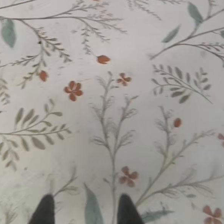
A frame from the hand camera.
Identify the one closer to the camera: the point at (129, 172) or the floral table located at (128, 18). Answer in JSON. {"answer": "point at (129, 172)"}
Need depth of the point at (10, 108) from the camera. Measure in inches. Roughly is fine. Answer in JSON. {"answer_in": 9}
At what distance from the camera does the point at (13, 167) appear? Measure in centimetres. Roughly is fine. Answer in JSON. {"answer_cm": 20}
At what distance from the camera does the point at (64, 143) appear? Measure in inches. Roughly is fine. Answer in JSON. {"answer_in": 8}
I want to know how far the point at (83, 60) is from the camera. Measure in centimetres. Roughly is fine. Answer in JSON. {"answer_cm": 23}
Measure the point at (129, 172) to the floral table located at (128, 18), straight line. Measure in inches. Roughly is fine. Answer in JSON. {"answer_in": 5}
